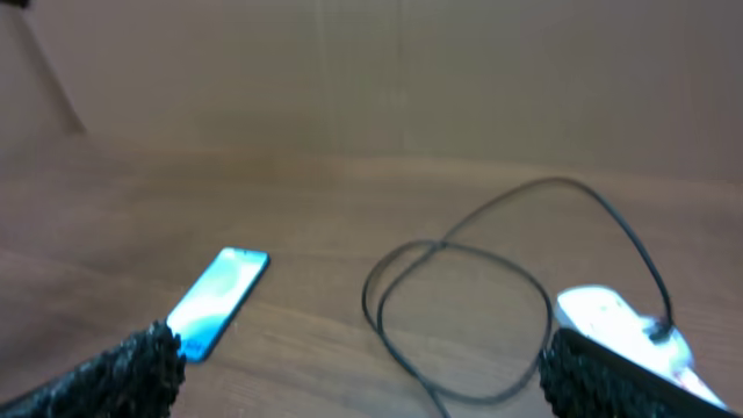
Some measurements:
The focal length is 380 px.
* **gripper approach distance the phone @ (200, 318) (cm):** 26.2
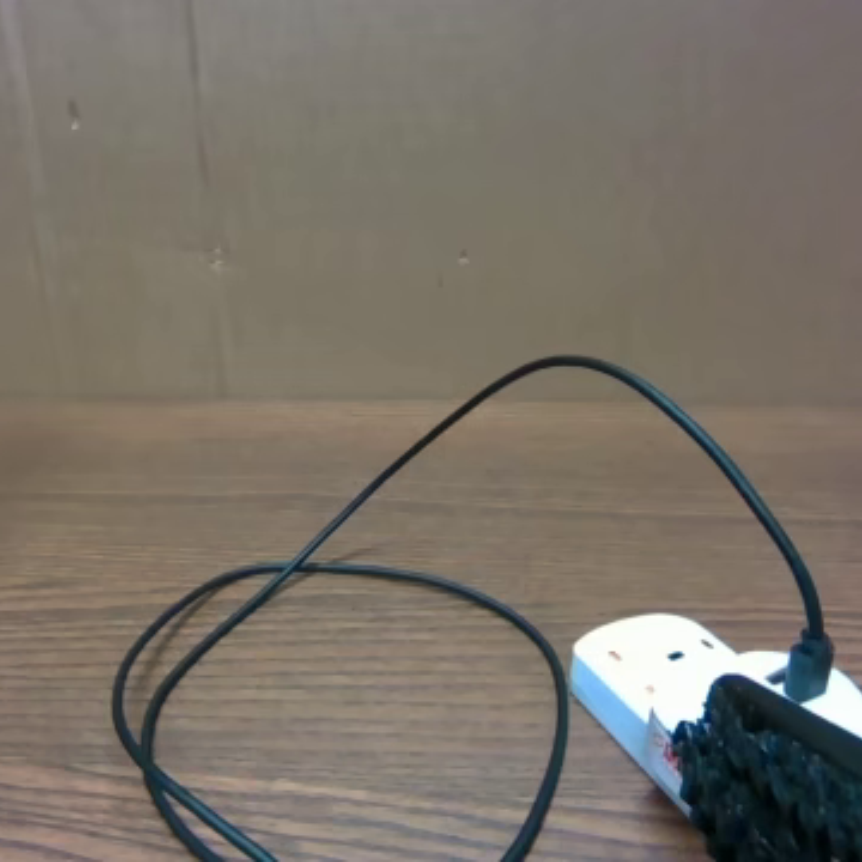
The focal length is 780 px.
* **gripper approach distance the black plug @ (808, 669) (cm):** 12.5
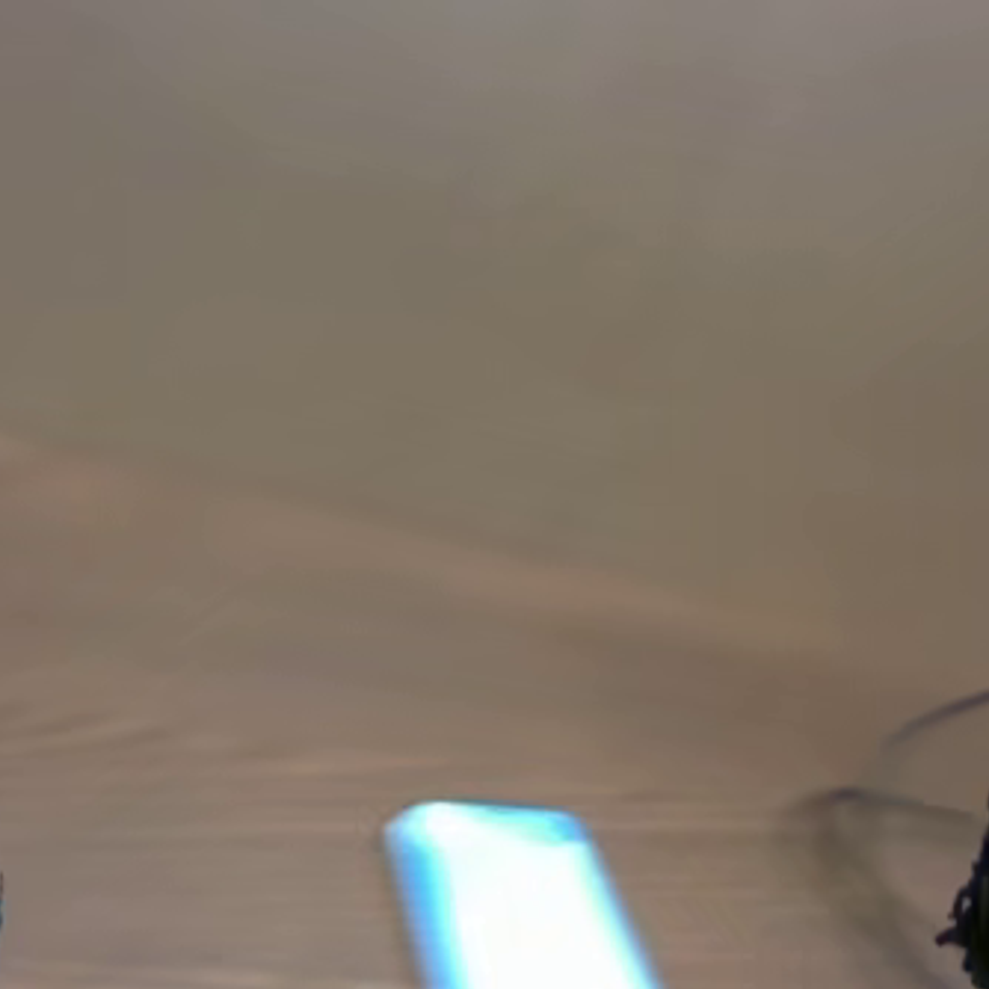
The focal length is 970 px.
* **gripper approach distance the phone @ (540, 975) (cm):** 19.1
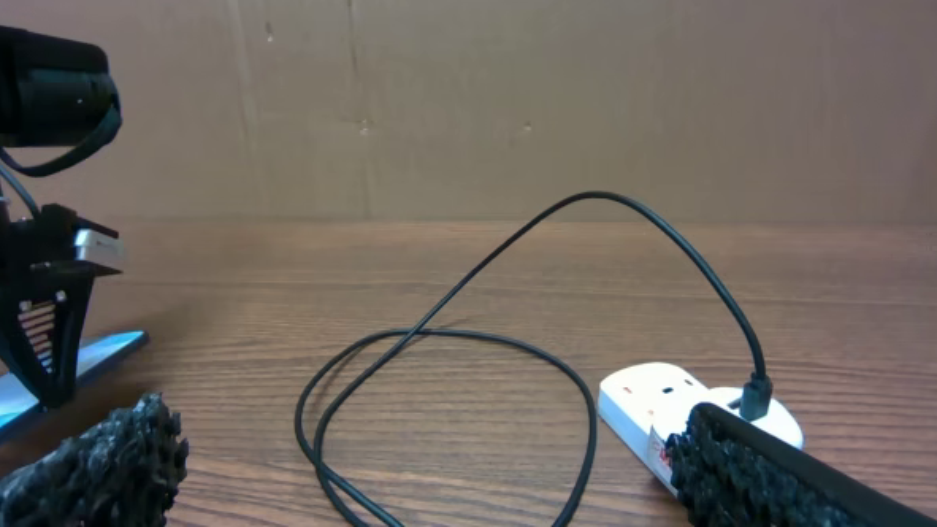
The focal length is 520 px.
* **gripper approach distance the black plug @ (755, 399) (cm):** 12.5
